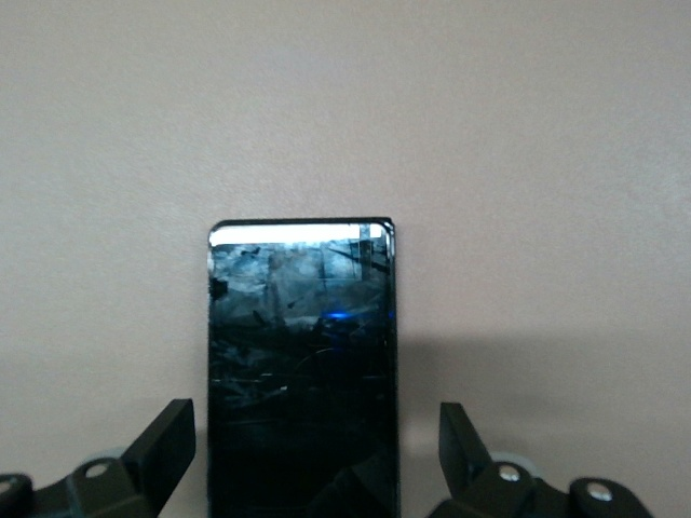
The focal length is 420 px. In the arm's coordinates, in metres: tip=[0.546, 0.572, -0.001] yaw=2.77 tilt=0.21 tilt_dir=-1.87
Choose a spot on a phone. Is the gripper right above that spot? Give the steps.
Phone: at (303, 404)
Where the gripper would land: (320, 412)
Error right in the picture ≈ -0.005 m
Error up in the picture ≈ 0.007 m
Picture right, in the arm's axes = (cos(yaw), sin(yaw)) = (cos(2.77), sin(2.77)) = (-0.932, 0.363)
Picture up, in the arm's axes = (-sin(yaw), cos(yaw)) = (-0.363, -0.932)
Move = error right × picture right + error up × picture up = -0.005 × (-0.932, 0.363) + 0.007 × (-0.363, -0.932) = (0.002, -0.008) m
Goal = tip + move = (0.546, 0.572) + (0.002, -0.008) = (0.548, 0.564) m
Distance to move = √(0.002² + (-0.008)²) = 0.008 m
Lined up (within 0.02 m)? 0.008 < 0.02, so yes
